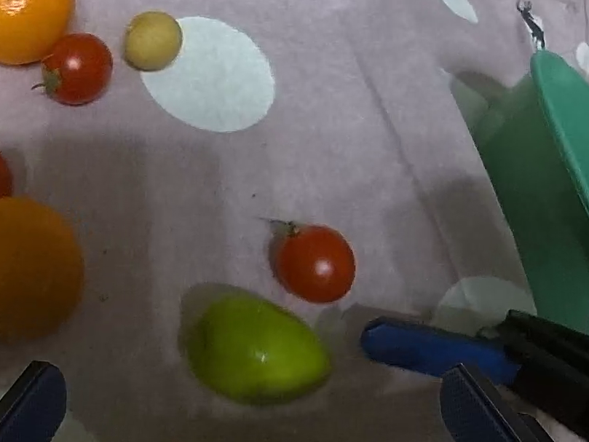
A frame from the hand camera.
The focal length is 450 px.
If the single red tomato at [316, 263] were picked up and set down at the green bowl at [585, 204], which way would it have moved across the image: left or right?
right
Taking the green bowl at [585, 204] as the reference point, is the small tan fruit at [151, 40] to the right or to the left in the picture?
left
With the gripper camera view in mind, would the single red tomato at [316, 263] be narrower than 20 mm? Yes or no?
no
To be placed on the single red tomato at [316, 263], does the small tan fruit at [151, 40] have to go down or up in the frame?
down
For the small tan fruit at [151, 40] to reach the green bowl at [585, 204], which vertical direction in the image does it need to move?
down
